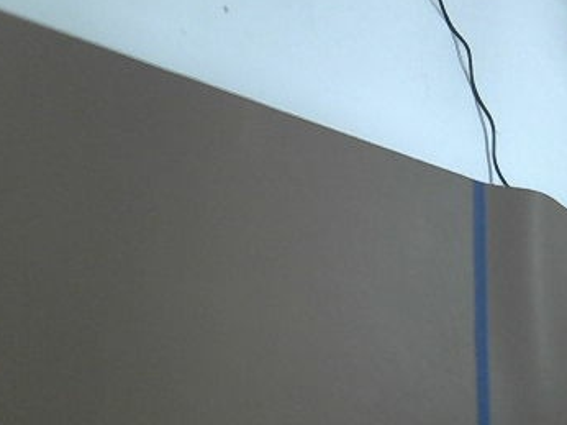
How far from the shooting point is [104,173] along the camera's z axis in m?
0.484

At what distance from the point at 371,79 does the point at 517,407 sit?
0.351m

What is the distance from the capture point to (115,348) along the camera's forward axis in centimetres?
43.8

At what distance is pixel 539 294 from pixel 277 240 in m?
0.212

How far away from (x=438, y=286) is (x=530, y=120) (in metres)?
0.332

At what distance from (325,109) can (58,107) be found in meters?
0.266

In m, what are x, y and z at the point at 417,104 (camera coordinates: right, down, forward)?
(0.129, -0.105, 0.740)

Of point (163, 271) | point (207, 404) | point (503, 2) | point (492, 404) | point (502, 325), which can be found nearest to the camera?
point (207, 404)

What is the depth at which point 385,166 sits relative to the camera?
56.6 cm

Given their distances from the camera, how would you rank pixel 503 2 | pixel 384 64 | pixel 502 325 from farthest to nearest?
pixel 503 2
pixel 384 64
pixel 502 325

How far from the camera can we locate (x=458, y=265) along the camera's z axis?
549mm

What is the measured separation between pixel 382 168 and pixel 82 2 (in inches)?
11.08

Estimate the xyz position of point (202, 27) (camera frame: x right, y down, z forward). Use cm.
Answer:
(-6.8, -15.9, 68.5)

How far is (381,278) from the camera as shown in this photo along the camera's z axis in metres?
0.520

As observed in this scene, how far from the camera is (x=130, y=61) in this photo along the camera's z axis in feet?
1.735

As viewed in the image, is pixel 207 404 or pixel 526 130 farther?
pixel 526 130

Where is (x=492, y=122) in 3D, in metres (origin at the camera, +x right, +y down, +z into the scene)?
(0.212, -0.092, 0.767)

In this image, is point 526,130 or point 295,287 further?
point 526,130

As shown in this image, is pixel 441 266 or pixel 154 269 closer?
pixel 154 269

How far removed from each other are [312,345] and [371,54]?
1.190 ft

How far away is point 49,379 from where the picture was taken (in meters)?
0.418

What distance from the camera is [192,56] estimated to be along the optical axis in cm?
66.5

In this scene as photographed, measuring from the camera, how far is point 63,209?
465 mm
